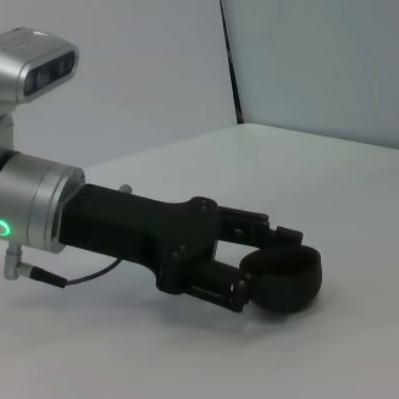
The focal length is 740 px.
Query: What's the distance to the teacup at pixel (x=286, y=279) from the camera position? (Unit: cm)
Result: 44.6
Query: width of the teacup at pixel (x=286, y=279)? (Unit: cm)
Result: 4.6
